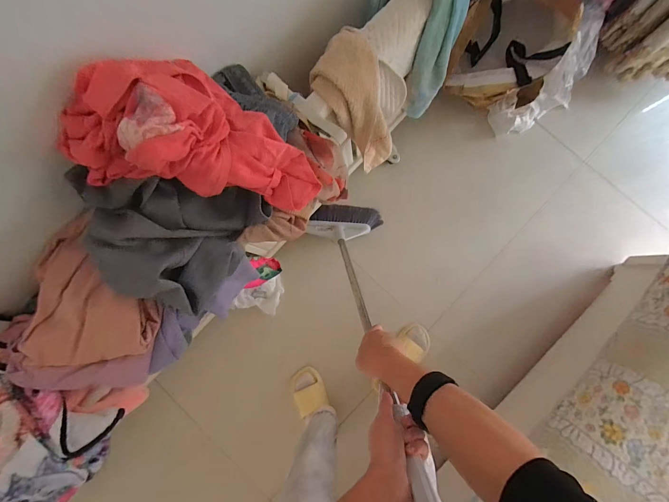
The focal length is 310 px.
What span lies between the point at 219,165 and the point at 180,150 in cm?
5.4

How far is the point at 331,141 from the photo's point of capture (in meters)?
0.54

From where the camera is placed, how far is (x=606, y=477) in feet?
1.89

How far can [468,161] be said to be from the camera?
1064mm

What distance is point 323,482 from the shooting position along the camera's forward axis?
597 millimetres

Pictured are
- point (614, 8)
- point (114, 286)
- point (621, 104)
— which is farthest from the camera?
point (621, 104)

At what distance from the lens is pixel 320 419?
0.84 metres

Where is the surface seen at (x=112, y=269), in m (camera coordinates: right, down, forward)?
(-0.300, 0.025, 0.420)

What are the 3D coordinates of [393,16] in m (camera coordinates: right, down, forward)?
(0.107, -0.429, 0.567)

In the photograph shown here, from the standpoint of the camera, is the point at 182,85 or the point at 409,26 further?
the point at 409,26

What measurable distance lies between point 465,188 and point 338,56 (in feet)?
2.29

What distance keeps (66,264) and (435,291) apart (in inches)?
37.97

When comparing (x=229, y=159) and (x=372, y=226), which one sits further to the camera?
(x=372, y=226)

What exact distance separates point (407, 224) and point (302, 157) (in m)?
0.65

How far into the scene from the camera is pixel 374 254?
1.08 m

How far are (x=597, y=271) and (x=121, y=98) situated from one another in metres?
1.25

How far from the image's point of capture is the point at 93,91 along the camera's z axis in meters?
0.36

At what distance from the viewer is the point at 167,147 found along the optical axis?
0.38m

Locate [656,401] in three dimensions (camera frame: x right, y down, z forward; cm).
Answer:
(60.3, 28.2, 57.9)

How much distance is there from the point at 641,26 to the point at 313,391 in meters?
1.43

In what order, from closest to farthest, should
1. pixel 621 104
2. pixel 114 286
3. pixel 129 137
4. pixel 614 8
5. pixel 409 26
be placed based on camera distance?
pixel 129 137 → pixel 114 286 → pixel 409 26 → pixel 614 8 → pixel 621 104

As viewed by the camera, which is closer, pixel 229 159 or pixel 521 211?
pixel 229 159

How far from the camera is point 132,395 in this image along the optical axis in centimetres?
60.5
